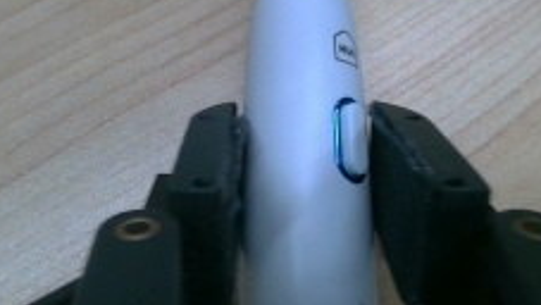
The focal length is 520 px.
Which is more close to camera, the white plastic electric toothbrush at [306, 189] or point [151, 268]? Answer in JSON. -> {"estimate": "point [151, 268]"}
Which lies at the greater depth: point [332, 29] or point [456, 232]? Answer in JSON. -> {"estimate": "point [332, 29]"}
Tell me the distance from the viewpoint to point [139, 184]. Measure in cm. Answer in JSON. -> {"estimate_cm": 11.4}
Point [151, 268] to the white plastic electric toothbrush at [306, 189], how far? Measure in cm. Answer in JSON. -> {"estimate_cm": 3.2}
